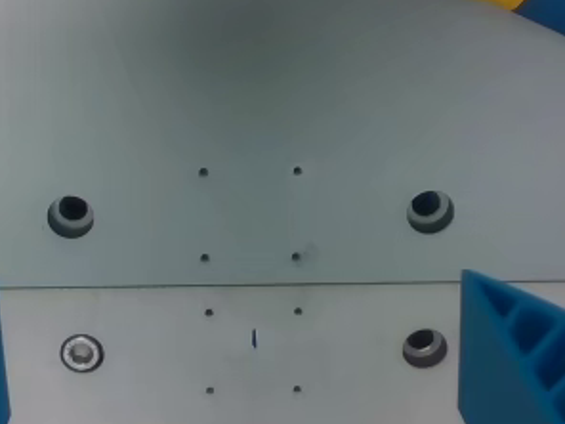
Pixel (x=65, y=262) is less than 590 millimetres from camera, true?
Yep
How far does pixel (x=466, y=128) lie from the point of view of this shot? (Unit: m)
0.366 metres
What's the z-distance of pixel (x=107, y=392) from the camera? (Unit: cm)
39.6 centimetres
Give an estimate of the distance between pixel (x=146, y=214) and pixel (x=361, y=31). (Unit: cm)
9.0 centimetres
